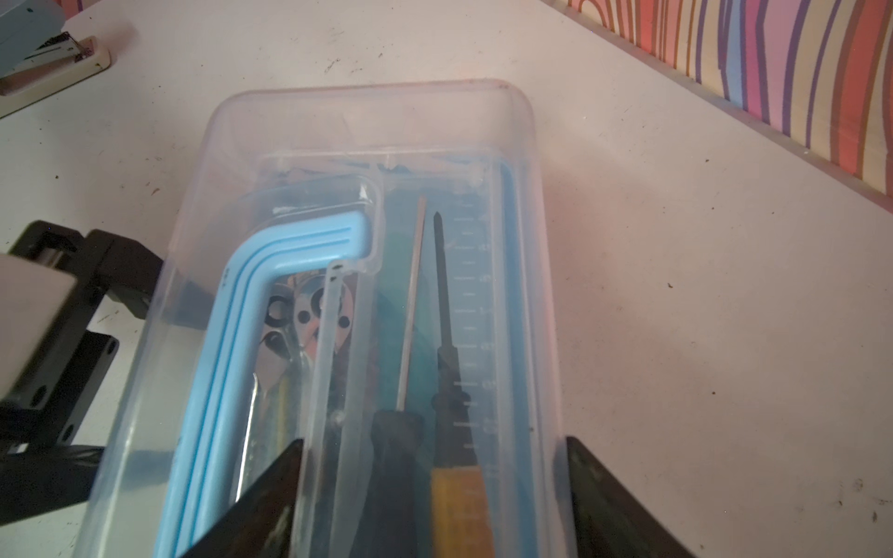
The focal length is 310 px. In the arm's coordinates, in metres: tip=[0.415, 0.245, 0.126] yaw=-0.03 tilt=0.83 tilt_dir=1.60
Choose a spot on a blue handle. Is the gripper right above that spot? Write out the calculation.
Blue handle: at (231, 368)
Where the gripper would land: (438, 426)
Offset right in the image: about -0.064 m
Offset up in the image: about 0.025 m
Image right, in the arm's axes = (cos(yaw), sin(yaw)) = (cos(-0.03), sin(-0.03)) = (1.000, -0.030)
Image up, in the arm's axes = (-sin(yaw), cos(yaw)) = (0.030, 1.000)
Move = offset right * image right + offset up * image up = -0.064 * (1.000, -0.030) + 0.025 * (0.030, 1.000) = (-0.063, 0.027) m
Goal = tip + move = (0.415, 0.245) + (-0.063, 0.027) = (0.352, 0.272) m
Distance to move = sqrt((-0.063)^2 + 0.027^2) = 0.069 m
Lined up (within 0.02 m)? 0.069 >= 0.02, so no
